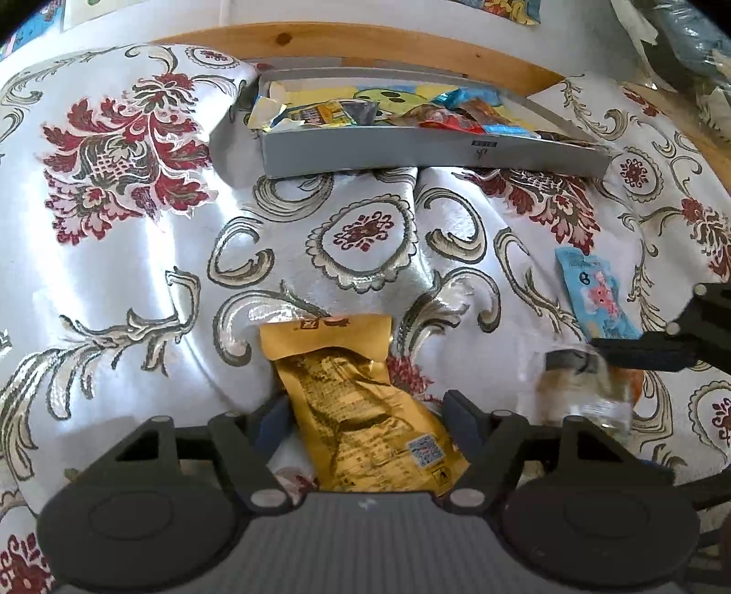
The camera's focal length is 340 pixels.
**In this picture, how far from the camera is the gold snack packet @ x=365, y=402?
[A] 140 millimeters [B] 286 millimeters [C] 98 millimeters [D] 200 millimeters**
[A] 140 millimeters

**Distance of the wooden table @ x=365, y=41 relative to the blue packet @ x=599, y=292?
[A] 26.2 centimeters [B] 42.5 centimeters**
[B] 42.5 centimeters

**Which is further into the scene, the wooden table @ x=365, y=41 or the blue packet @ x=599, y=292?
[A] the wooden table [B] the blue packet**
[A] the wooden table

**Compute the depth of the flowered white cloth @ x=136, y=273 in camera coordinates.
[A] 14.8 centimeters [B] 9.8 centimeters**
[A] 14.8 centimeters

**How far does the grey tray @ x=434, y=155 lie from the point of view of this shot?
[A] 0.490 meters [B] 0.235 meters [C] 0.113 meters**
[B] 0.235 meters

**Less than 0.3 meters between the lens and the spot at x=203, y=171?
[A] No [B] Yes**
[B] Yes

